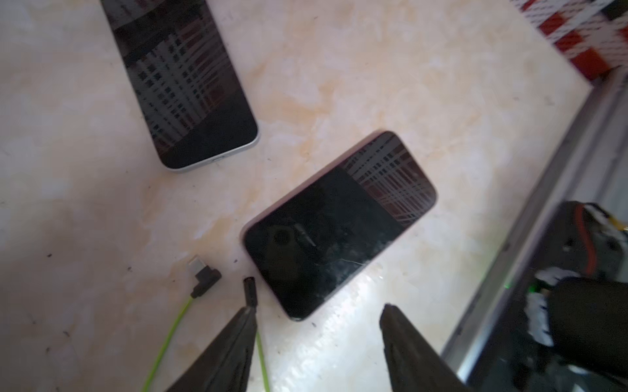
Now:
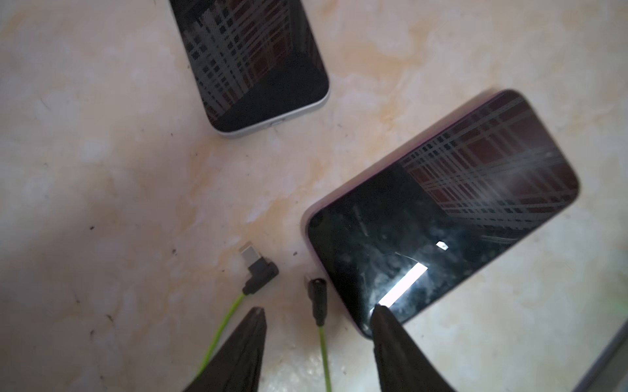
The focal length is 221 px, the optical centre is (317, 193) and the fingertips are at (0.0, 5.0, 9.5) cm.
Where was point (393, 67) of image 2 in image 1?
[308, 115]
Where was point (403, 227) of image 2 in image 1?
[318, 232]
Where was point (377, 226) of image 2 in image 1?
[300, 232]
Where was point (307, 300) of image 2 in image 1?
[246, 297]
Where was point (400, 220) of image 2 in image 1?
[316, 227]
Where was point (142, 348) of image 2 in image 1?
[98, 357]
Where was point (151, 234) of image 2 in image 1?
[108, 256]
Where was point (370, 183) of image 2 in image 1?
[293, 200]
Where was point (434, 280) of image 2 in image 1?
[341, 269]
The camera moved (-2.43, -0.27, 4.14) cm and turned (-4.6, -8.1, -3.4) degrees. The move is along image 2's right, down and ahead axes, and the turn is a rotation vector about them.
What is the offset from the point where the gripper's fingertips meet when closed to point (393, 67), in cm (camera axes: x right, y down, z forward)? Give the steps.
Match in image 1: (308, 115)
Lens distortion: small
Corrected for the turn = (308, 115) rotated by (4.6, 8.1, 3.4) degrees = (345, 94)
Shift in x = 345 - 393 = -48 px
Pixels from centre = 345 - 317 = 28 px
Depth = (focal length * move right - pixels from centre * move ahead) / shift = (221 * (-2.43) - 28 * 4.14) / (-48) = (-537.03 - 115.92) / (-48) = -652.95 / (-48) = 13.6 cm
Right of the camera ~ 4.7 cm
Down from the camera ~ -7.3 cm
Offset = (right, down, depth) - fingertips = (4.7, -7.3, 13.6) - (0.0, 5.0, 9.5) = (4.7, -12.3, 4.1) cm
If I closed now, would that point be between the fingertips? no
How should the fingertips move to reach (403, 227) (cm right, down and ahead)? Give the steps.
Match in image 1: (318, 232)
Lens distortion: small
Corrected for the turn = (318, 232) rotated by (4.6, 8.1, 3.4) degrees = (347, 215)
Shift in x = 347 - 403 = -56 px
Pixels from centre = 347 - 317 = 30 px
Depth = (focal length * move right - pixels from centre * move ahead) / shift = (221 * (-2.43) - 30 * 4.14) / (-56) = (-537.03 - 124.2) / (-56) = -661.23 / (-56) = 11.8 cm
Right of the camera = (x - centre x) * depth / focal length = (403 - 317) * 11.8 / 221 = 4.6 cm
Down from the camera = (y - centre y) * depth / focal length = (227 - 193) * 11.8 / 221 = 1.8 cm
Offset = (right, down, depth) - fingertips = (4.6, 1.8, 11.8) - (0.0, 5.0, 9.5) = (4.6, -3.2, 2.3) cm
If I closed now, would that point be between the fingertips? no
